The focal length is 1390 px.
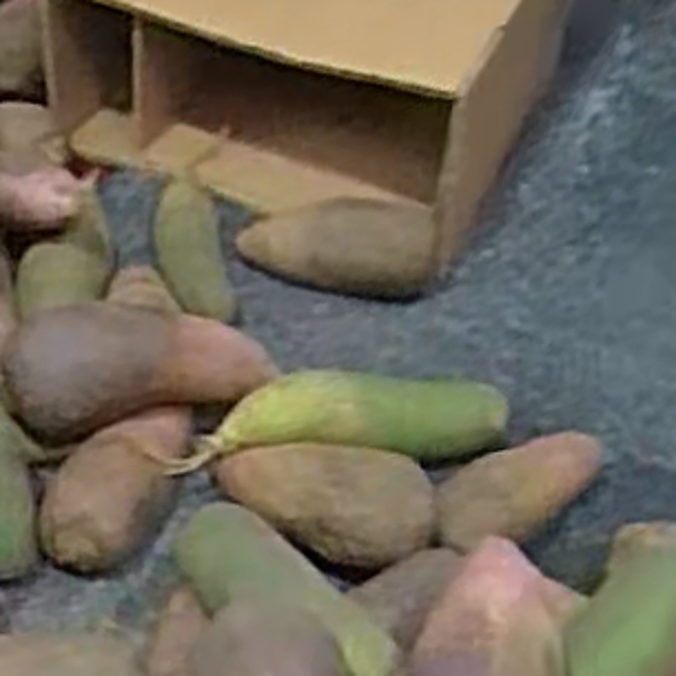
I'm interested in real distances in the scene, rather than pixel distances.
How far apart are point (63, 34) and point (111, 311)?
0.284 metres

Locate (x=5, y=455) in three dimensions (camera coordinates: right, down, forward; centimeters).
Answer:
(-20.7, 7.2, 85.1)

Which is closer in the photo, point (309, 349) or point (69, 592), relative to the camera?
point (69, 592)

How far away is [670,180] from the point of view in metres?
1.210

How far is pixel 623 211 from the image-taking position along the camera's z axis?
118.2 cm

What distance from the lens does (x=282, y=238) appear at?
1102 millimetres

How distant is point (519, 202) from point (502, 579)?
52.4 centimetres

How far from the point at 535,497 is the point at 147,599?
0.252 m

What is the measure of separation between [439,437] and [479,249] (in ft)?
0.848

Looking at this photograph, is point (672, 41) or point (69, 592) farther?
point (672, 41)

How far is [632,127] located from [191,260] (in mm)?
405

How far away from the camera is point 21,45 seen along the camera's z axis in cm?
123.2

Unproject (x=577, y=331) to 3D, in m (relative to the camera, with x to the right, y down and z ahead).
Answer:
(0.178, -0.003, 1.076)

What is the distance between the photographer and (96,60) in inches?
43.43

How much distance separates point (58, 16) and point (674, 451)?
1.810 ft

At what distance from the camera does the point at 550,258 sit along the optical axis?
113.2cm

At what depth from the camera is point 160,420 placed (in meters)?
0.924

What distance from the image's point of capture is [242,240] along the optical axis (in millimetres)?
1118

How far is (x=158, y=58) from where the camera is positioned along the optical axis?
114.2 cm

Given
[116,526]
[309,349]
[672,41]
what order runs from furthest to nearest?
[672,41] → [309,349] → [116,526]

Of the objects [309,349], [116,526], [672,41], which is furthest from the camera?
[672,41]

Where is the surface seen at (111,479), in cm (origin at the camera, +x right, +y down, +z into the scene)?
(-14.1, 8.8, 85.7)
